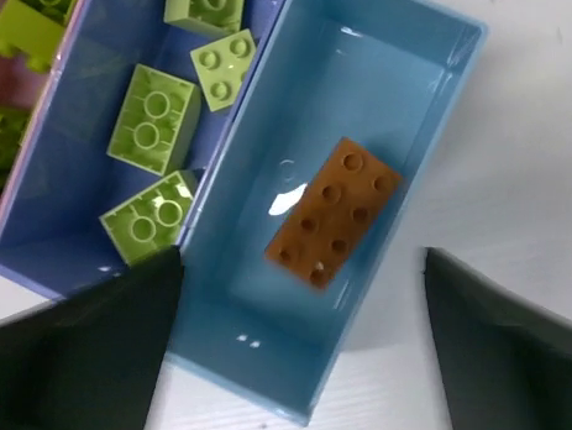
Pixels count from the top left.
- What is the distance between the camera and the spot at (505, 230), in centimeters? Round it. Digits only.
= 24
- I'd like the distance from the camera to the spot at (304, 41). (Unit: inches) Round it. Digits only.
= 9
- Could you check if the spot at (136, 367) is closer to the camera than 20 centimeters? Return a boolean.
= True
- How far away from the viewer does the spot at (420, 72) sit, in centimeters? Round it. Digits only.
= 24
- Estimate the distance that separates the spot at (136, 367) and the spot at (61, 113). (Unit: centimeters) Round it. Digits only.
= 14
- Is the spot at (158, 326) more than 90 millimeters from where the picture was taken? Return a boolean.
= True
